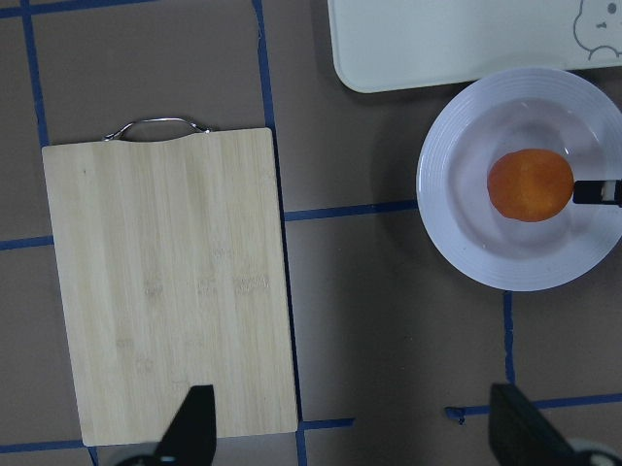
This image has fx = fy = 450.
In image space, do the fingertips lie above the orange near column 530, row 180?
no
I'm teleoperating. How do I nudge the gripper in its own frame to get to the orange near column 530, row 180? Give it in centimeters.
right: 18.2 cm, up: 7.8 cm and forward: 26.0 cm
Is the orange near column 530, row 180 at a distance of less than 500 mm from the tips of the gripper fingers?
yes
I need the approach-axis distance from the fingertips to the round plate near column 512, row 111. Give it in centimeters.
approximately 31.3 cm
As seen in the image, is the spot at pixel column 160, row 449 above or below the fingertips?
below
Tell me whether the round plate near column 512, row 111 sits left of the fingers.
no
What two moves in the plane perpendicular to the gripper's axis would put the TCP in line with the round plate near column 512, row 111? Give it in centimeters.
right: 18.5 cm and up: 14.8 cm
